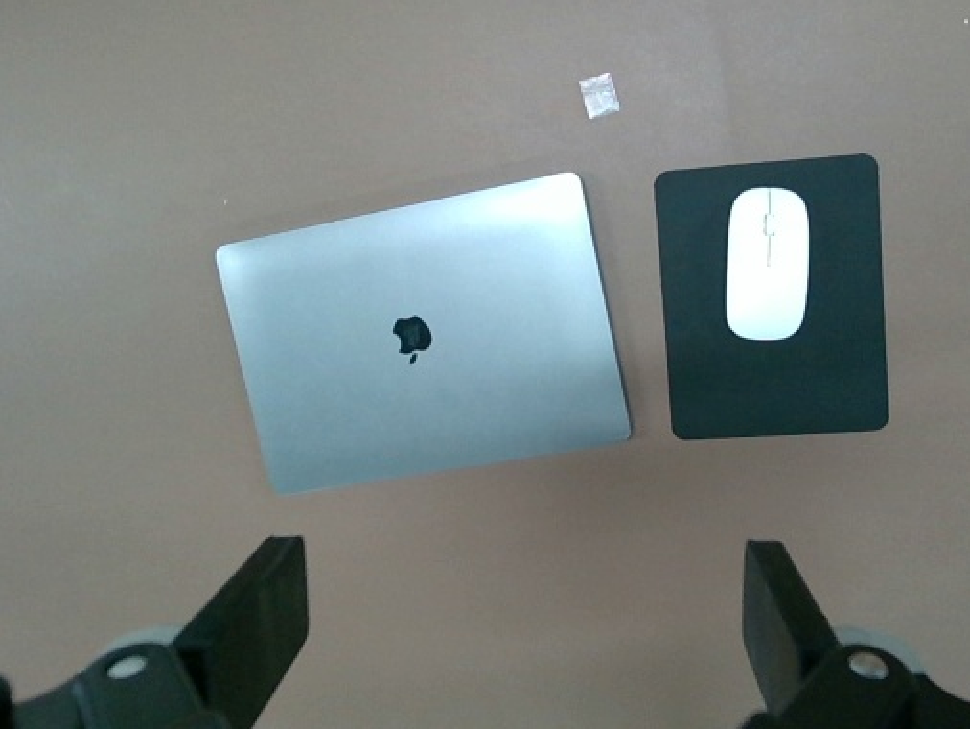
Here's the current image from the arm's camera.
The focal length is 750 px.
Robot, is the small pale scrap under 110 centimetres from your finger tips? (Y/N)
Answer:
Y
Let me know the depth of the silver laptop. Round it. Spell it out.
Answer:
Fifty-eight centimetres
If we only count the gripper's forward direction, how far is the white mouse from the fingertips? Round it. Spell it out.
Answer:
Thirty-nine centimetres
